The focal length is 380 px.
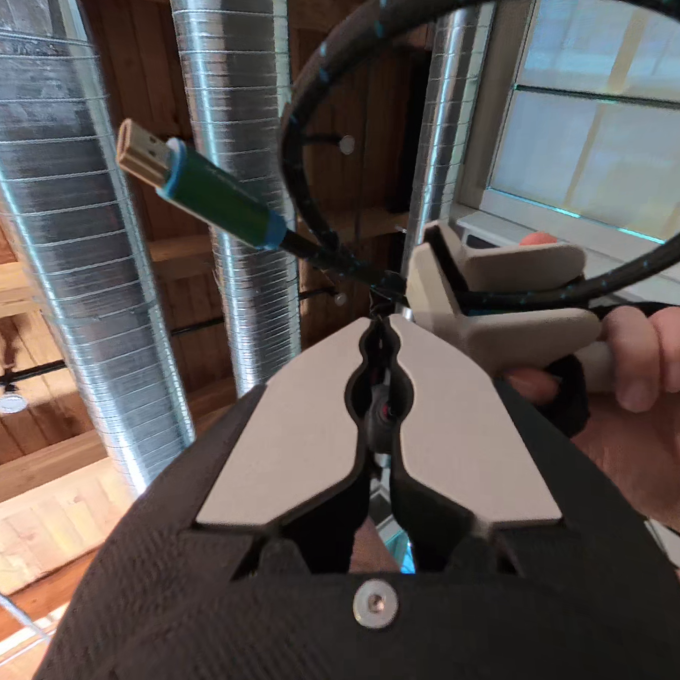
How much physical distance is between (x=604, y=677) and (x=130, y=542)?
6.9 centimetres

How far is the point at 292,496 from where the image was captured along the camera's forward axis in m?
0.070

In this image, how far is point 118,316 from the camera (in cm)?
192.1

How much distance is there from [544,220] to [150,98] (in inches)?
102.52

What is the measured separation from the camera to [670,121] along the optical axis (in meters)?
1.985

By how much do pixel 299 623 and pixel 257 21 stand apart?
78.44 inches

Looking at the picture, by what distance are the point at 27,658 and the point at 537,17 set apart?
19.970 feet

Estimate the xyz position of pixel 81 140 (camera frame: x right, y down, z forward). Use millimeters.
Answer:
(-945, -741, 1532)

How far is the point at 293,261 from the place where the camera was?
2.241m

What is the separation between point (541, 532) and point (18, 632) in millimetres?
4206

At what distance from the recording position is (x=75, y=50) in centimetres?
140.1

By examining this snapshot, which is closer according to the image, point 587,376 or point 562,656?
point 562,656

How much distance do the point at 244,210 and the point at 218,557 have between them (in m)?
0.079

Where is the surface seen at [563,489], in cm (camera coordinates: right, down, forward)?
(4.1, 2.8, 6.5)

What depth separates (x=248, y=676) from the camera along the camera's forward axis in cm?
4.5

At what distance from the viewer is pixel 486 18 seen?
206.6cm

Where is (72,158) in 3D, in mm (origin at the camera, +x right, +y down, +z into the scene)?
(-982, -677, 1541)

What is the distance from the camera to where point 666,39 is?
1903 mm

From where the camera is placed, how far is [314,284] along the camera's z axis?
3280mm

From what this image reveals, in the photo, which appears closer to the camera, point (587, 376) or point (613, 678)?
point (613, 678)
